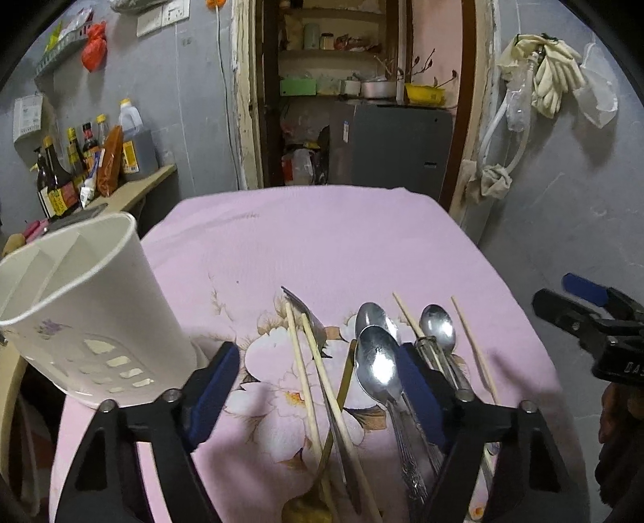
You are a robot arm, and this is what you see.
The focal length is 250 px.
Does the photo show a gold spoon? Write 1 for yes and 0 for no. 1
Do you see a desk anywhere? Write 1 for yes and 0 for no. 1
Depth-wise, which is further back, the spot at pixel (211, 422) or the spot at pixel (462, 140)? The spot at pixel (462, 140)
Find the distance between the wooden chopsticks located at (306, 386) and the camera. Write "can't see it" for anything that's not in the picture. 159 millimeters
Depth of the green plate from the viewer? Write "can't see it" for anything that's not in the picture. can't see it
